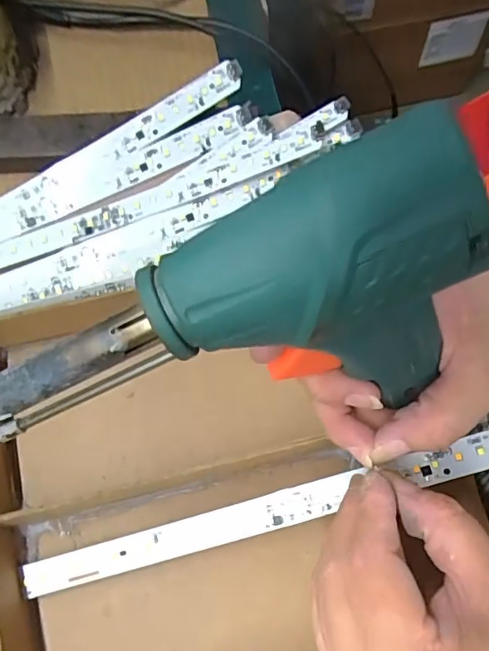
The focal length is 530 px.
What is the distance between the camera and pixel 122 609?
10.11 inches

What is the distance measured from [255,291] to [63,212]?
24.4 cm

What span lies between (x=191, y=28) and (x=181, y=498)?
304 millimetres

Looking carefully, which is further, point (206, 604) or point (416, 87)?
point (416, 87)

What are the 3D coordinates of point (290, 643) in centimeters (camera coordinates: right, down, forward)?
(2.4, 16.6, 24.2)

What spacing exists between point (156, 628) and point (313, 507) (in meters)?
0.107

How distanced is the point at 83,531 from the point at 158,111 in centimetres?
24.9

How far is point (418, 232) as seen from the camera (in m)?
0.127

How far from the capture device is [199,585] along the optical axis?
26.0cm

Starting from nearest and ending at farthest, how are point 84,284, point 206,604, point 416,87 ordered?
1. point 206,604
2. point 84,284
3. point 416,87

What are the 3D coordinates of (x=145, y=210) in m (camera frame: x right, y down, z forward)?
(-0.057, -0.060, 0.329)

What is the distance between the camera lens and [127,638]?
250 mm

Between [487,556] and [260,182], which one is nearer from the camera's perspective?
[487,556]

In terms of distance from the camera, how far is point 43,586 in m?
0.257

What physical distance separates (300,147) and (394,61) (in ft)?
3.220

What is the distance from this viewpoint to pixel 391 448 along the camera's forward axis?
200mm

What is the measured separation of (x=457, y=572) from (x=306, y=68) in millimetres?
1113

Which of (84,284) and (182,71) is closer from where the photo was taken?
(84,284)

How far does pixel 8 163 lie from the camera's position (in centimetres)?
36.5

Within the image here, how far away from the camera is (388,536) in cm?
16.8

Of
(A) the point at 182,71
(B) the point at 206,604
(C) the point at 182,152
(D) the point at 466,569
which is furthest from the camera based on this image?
(A) the point at 182,71

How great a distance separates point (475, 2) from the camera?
1175mm

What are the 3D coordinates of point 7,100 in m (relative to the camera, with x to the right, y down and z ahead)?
(-0.150, -0.134, 0.381)
